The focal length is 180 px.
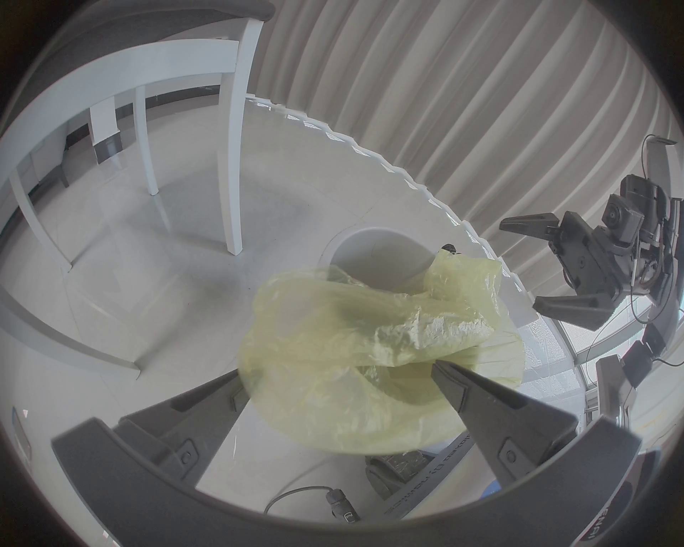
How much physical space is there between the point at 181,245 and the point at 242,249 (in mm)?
156

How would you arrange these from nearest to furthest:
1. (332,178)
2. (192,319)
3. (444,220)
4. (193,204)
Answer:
(192,319) < (193,204) < (332,178) < (444,220)

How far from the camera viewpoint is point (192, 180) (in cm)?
45.9

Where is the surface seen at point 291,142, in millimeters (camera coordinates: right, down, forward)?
(-269, -703, 828)

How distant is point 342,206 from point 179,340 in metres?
0.62

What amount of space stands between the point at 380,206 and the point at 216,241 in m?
0.64

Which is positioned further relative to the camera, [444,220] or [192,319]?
[444,220]

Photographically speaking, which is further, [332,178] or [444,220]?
[444,220]

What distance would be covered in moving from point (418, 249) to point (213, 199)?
1.846 ft

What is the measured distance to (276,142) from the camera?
2.542 feet

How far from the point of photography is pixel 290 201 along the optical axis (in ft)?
1.86

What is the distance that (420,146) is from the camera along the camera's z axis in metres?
0.97

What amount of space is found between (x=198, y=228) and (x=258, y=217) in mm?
168

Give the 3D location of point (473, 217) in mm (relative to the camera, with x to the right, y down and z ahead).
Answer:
(909, -397, 1076)

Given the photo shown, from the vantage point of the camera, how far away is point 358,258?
0.909ft

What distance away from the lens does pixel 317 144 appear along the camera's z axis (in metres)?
0.92

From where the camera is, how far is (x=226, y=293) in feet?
1.14

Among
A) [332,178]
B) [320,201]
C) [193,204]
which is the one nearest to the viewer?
[193,204]

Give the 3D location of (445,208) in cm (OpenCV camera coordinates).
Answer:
(70.0, -44.7, 111.0)

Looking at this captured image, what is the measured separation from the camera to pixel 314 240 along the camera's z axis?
1.696 feet

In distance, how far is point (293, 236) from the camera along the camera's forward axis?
495mm

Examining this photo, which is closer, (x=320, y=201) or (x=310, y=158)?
(x=320, y=201)

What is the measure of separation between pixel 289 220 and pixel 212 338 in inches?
14.67
